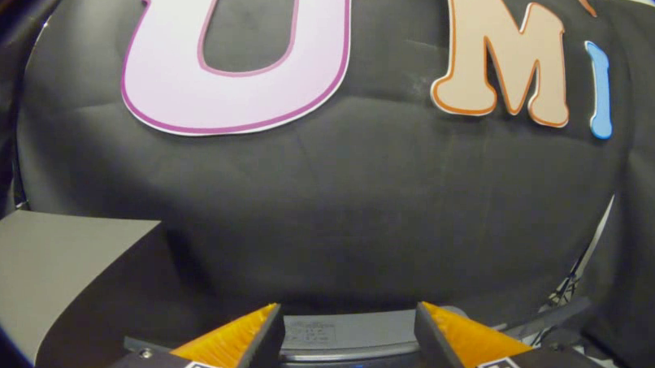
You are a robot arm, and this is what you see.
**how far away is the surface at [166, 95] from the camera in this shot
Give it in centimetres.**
24.9 cm.

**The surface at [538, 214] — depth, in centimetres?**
35.8 cm.

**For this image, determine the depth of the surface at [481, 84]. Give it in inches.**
11.1 in.

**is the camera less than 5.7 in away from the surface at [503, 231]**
No.

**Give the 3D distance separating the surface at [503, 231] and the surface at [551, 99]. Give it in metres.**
0.272 m.

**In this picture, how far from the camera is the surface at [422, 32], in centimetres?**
26.5 cm.

